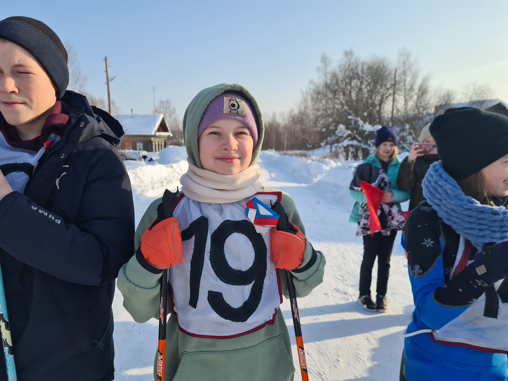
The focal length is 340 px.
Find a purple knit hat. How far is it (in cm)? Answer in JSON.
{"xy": [229, 112], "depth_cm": 90.5}
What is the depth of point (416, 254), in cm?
94.6
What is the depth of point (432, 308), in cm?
88.1
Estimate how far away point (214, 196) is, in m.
0.88
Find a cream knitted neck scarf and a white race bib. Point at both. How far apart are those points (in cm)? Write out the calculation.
Cream knitted neck scarf: pixel (219, 184), depth ≈ 88.4 cm
White race bib: pixel (223, 270), depth ≈ 84.5 cm
Difference across the image ≈ 21.6 cm
Depth difference = 88.4 - 84.5 = 3.9 cm
Distance = sqrt(difference across the image^2 + depth difference^2) = sqrt(21.6^2 + 3.9^2) = 21.9 cm
